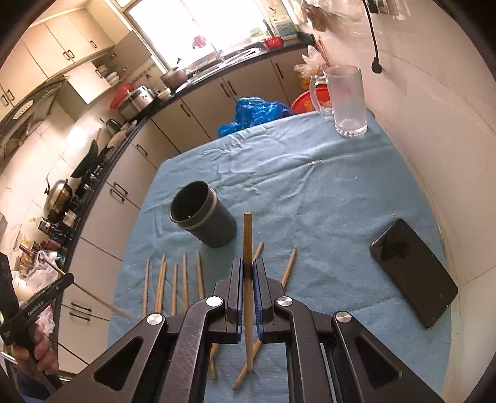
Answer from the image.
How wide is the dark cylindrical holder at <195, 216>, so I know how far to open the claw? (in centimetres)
6.8 cm
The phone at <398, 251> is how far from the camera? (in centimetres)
19.8 cm
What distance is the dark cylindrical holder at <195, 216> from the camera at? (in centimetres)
27.0 cm
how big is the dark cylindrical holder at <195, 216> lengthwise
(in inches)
4.9 in
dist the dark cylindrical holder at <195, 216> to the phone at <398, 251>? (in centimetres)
30.0 cm
